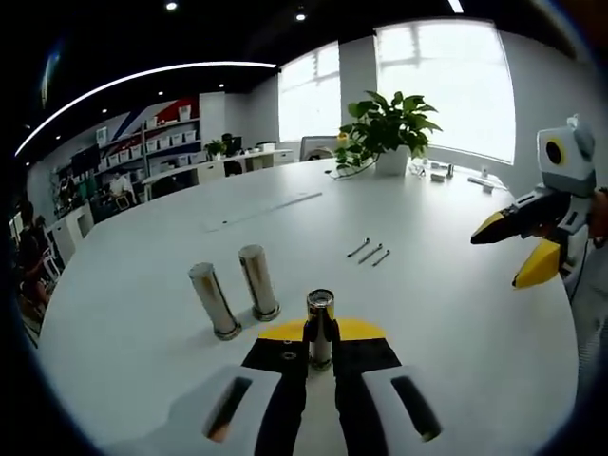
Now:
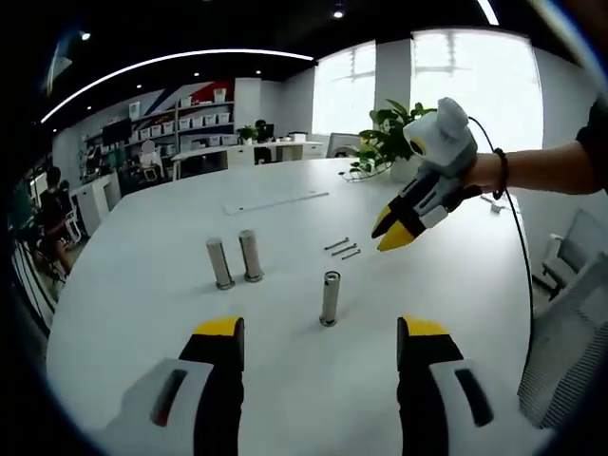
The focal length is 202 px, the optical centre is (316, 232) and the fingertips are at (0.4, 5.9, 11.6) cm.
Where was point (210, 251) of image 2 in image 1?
[197, 285]
